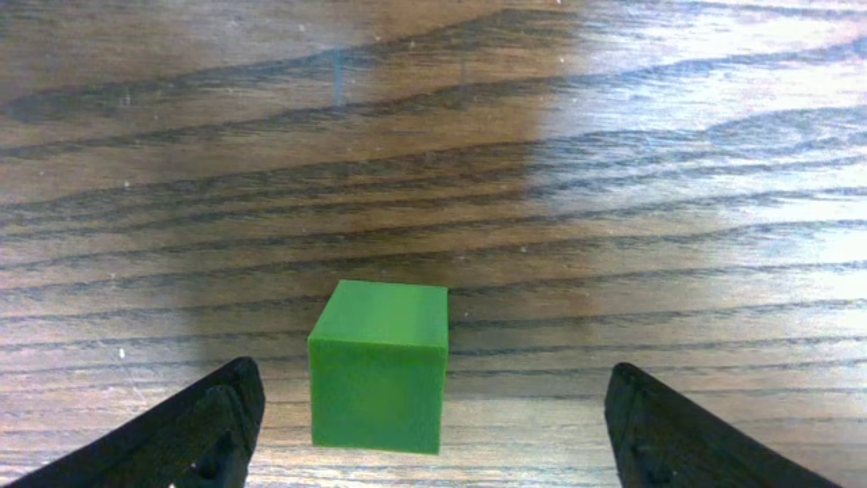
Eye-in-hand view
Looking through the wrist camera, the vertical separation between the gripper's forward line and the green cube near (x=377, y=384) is 1.1 cm up.
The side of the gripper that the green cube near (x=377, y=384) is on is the left.
